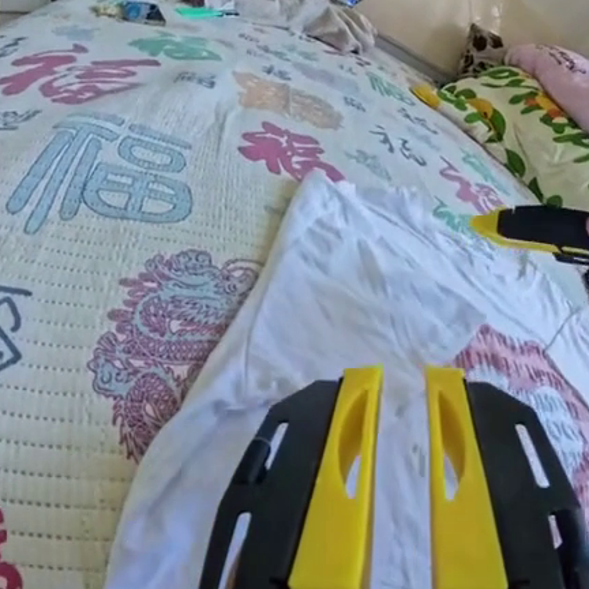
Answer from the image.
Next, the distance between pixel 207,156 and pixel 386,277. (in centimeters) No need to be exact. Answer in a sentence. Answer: Between pixel 207,156 and pixel 386,277, the distance is 22 cm.
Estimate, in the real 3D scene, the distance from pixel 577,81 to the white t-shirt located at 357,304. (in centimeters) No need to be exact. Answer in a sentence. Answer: The vector from pixel 577,81 to the white t-shirt located at 357,304 has a length of 137 cm.
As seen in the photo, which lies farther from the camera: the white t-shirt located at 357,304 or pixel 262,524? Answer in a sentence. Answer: Measured from the camera, the farther of the white t-shirt located at 357,304 and pixel 262,524 is the white t-shirt located at 357,304.
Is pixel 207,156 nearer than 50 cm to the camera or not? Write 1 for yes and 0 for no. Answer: 1
